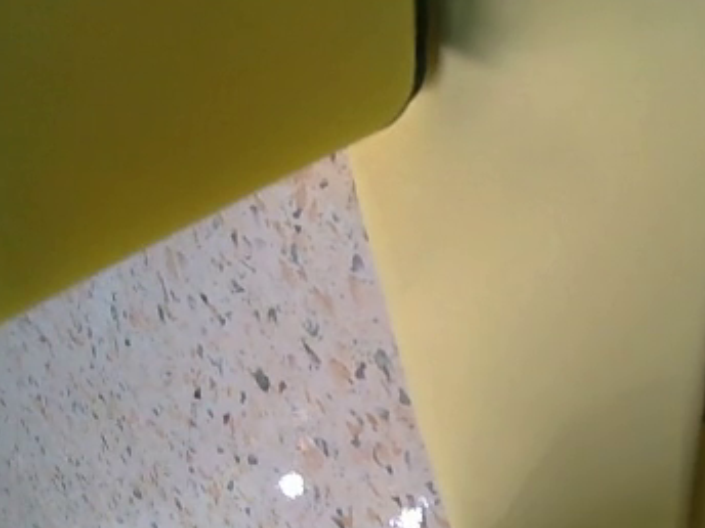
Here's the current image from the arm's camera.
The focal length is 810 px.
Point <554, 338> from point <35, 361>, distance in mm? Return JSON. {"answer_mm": 171}
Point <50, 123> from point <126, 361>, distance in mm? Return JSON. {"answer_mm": 121}
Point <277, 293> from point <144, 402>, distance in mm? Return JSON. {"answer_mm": 61}
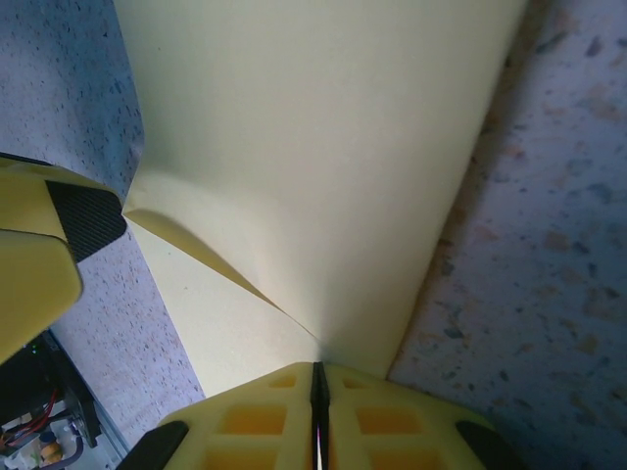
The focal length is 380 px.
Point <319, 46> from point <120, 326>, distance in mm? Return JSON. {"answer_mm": 197}
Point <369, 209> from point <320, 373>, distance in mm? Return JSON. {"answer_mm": 38}
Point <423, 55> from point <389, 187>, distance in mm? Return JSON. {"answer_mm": 21}
